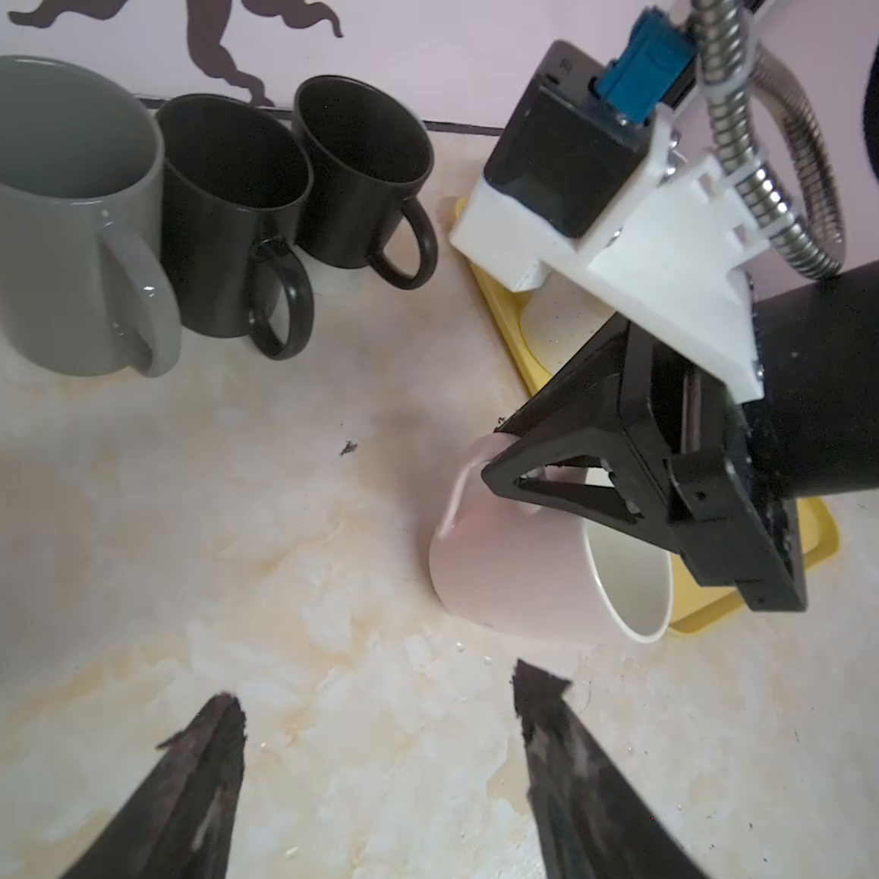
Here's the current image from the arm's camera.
Prompt: Is the yellow tray near 701,605 at a larger or smaller distance from the camera than the mug near 48,143? Pick farther or closer.
A. closer B. farther
Response: B

Prompt: which way from the mug near 48,143 are the jaws in the image, right or left?
A. right B. left
Response: A

Prompt: Considering only straight-line distance, is the black cup near 236,165 within 0.1 meters of the gripper's fingertips?
A. Yes B. No
Response: B

